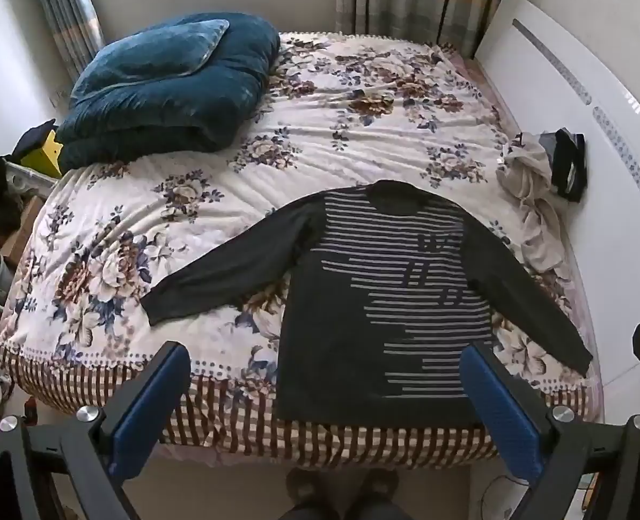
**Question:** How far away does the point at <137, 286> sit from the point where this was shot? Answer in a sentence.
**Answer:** It's 76.1 cm away.

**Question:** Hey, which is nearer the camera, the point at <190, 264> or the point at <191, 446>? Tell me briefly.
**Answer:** the point at <191, 446>

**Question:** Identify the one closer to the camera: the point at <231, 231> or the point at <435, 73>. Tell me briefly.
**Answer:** Looks like the point at <231, 231>.

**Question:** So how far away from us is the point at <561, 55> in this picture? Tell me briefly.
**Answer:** Close to 80.9 cm.

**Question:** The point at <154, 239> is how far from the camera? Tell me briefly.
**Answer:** 83.1 cm.

